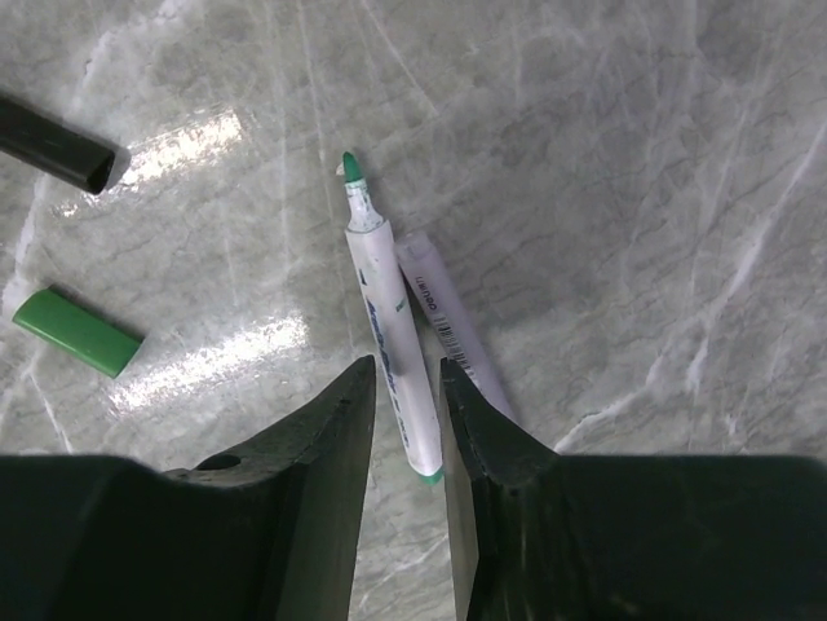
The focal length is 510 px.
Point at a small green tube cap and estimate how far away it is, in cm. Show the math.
Position in the image: (65, 324)
Opposite edges: (66, 349), (87, 312)
Size in the image = sqrt((87 - 66)^2 + (349 - 312)^2) = 43 px
Actual size ≈ 1.2 cm
Depth = focal length * actual size / size in the image = 510 * 1.2 / 43 = 14.2 cm
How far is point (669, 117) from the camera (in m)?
0.14
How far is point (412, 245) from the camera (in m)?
0.15
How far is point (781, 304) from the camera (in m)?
0.17
